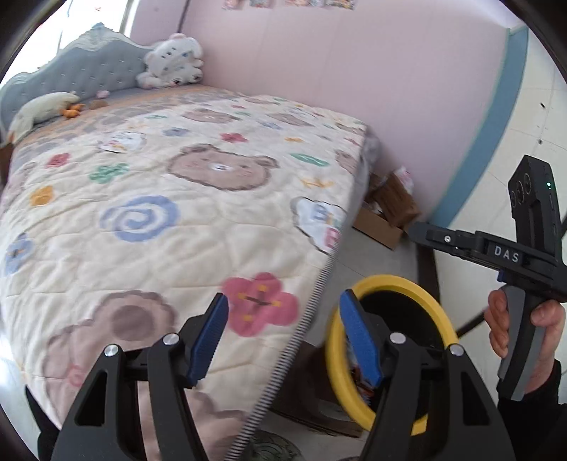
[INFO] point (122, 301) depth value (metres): 0.165
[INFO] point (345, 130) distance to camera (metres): 1.092
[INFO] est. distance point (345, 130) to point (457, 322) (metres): 1.130
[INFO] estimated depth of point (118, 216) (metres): 0.243
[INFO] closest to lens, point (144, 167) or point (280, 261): point (280, 261)
